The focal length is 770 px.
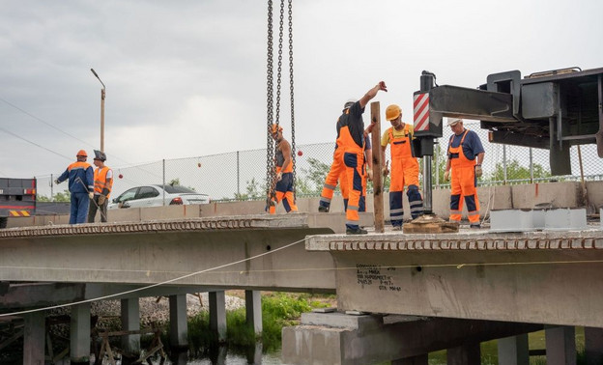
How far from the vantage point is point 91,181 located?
53.2 feet

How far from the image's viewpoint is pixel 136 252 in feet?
42.3

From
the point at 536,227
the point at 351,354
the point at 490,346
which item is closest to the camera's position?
the point at 536,227

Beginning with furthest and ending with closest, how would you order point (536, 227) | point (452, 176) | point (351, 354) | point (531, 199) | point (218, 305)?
point (218, 305)
point (531, 199)
point (452, 176)
point (351, 354)
point (536, 227)

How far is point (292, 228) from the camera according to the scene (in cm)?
971

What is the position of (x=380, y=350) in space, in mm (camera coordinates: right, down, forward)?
(887, 1889, 8719)

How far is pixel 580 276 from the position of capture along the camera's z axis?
6.93 metres

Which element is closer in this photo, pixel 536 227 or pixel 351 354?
pixel 536 227

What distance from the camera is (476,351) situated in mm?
11930

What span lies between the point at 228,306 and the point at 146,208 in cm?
995

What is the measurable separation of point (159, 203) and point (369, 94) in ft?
49.8

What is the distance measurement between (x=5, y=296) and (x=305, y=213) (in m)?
10.1

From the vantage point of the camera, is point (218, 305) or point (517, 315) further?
point (218, 305)

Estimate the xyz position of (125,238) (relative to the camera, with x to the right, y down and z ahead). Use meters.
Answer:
(-2.97, 0.94, 13.03)

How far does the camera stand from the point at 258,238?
10555 mm

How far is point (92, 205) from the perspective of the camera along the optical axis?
54.6 ft

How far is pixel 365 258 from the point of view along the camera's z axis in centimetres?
856

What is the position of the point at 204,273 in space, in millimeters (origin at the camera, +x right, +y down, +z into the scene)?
(-1453, 1367, 11578)

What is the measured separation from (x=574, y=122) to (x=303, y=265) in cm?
381

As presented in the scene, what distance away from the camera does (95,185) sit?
1677 cm

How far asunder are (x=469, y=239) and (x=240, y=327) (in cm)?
1994

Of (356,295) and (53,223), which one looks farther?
(53,223)

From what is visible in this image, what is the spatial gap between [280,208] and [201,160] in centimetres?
559
